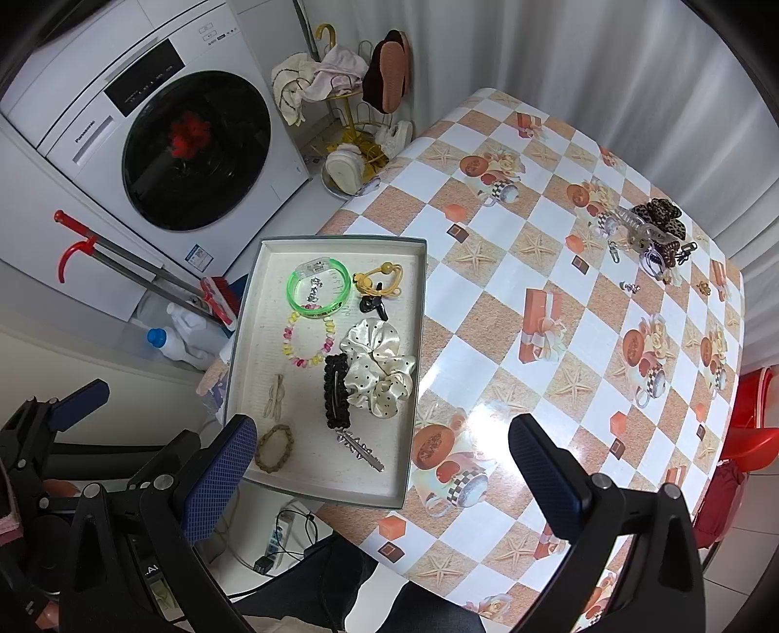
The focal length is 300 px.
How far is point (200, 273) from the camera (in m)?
0.902
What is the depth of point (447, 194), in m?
0.379
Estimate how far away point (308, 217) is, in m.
1.074
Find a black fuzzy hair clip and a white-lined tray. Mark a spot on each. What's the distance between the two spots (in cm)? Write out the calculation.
Black fuzzy hair clip: at (336, 405), depth ≈ 30.6 cm
White-lined tray: at (320, 469), depth ≈ 30.4 cm
Gap across the image ≈ 7.8 cm
Depth gap = 30.6 - 30.4 = 0.2 cm
Total distance = √(gap across the image² + depth gap²) = √(7.8² + 0.2²) = 7.8 cm
